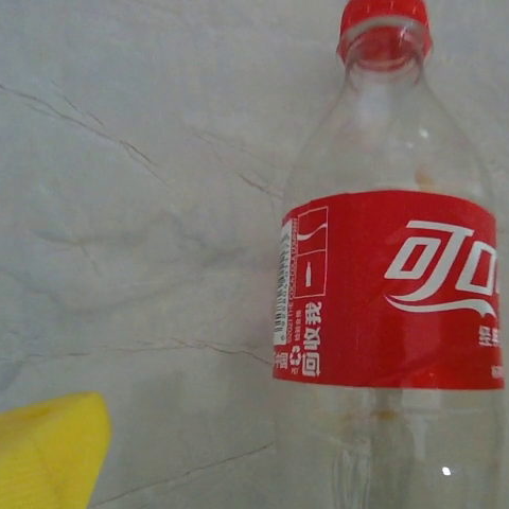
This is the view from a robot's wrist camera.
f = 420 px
[INFO] alignment offset from the tool axis to the bottle at (388, 384): 0.015 m to the right, 0.008 m up
[INFO] the bottle at (388, 384) z-depth: 0.090 m
